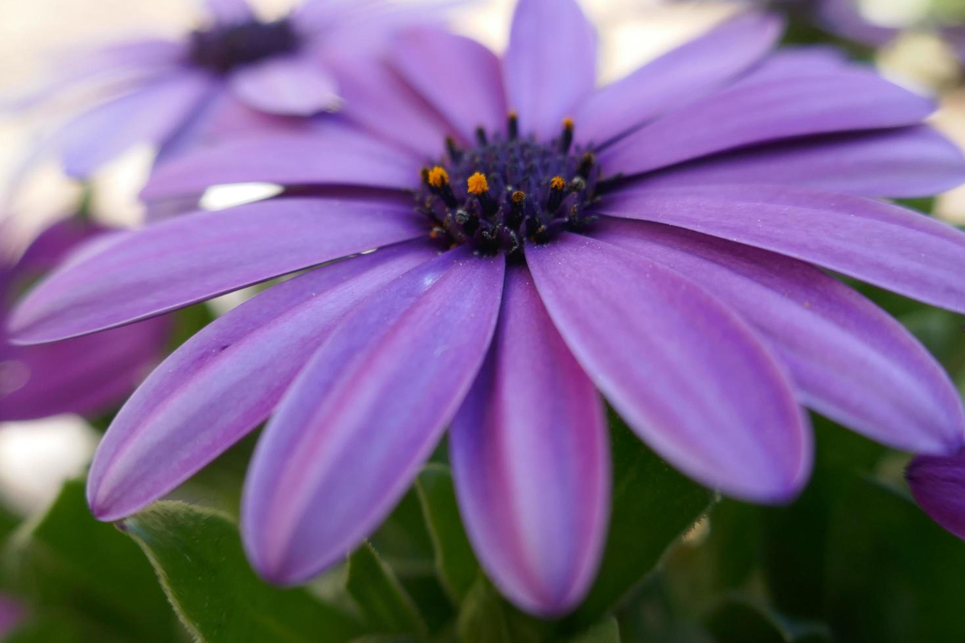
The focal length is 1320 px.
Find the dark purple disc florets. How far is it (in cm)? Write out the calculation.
Position in the image: (509, 189)
Opposite edges: (417, 207), (599, 176)
Size in the image = √((599 - 417)² + (207 - 176)²) = 185 px
Physical size ≈ 1.3 cm
Depth = focal length · physical size / size in the image = 1320 · 1.3 / 185 = 9.3 cm
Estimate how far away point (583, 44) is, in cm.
10.6
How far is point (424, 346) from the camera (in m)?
0.072
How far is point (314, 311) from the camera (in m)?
0.077
